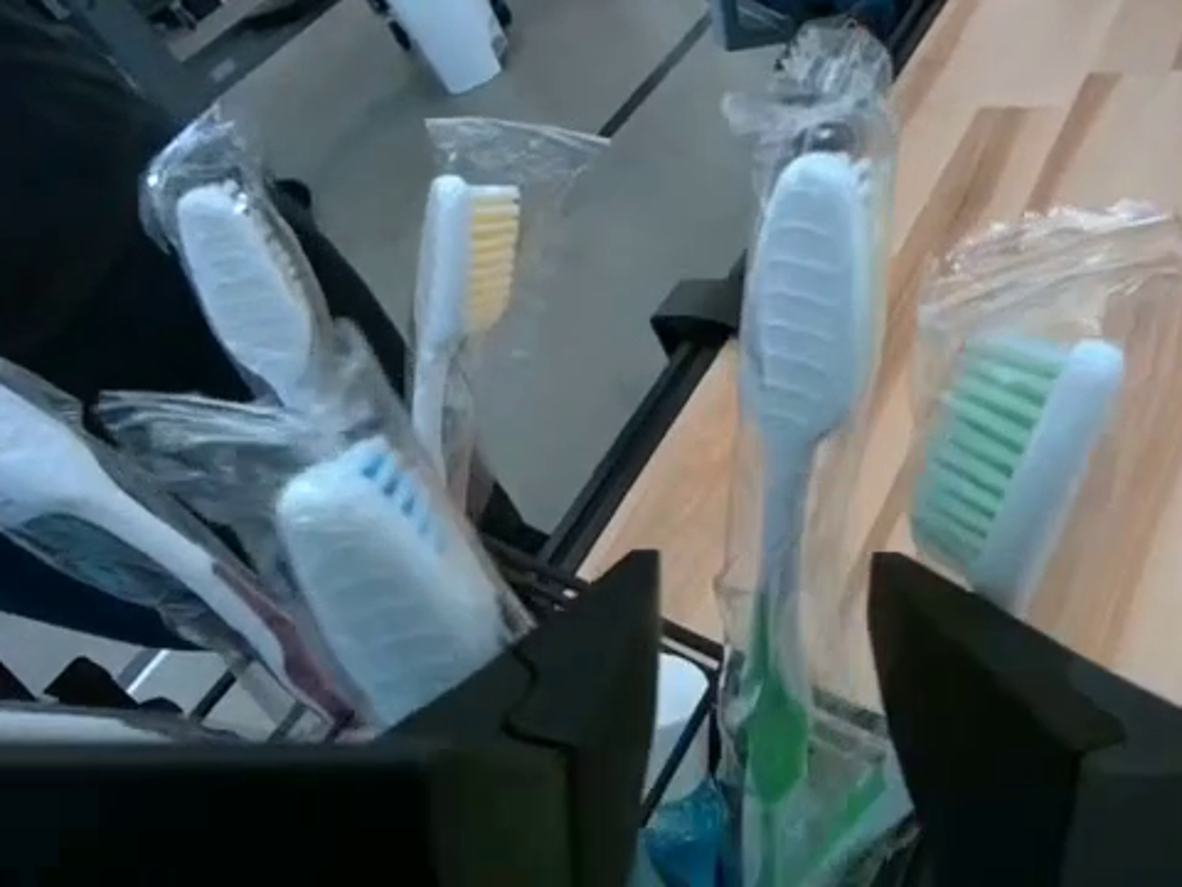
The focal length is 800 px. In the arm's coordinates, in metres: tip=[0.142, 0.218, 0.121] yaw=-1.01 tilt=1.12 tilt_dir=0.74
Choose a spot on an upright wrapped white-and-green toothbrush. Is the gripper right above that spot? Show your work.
Upright wrapped white-and-green toothbrush: pixel (806, 324)
Going straight down, the gripper lands at: (919, 853)
Gap right in the image ≈ 0.014 m (measured parallel to the ground, though from here the point appears left of the landing spot)
Gap up in the image ≈ 0.015 m
Image right, in the arm's axes = (cos(yaw), sin(yaw)) = (cos(-1.01), sin(-1.01)) = (0.532, -0.847)
Image up, in the arm's axes = (-sin(yaw), cos(yaw)) = (0.847, 0.532)
Move = gap right × image right + gap up × image up = 0.014 × (0.532, -0.847) + 0.015 × (0.847, 0.532) = (0.020, -0.004) m
Goal = tip + move = (0.142, 0.218) + (0.020, -0.004) = (0.162, 0.214) m
Distance to move = √(0.020² + (-0.004)²) = 0.02040 m
Lined up (within 0.02 m)? 0.02040 ≥ 0.02, so no
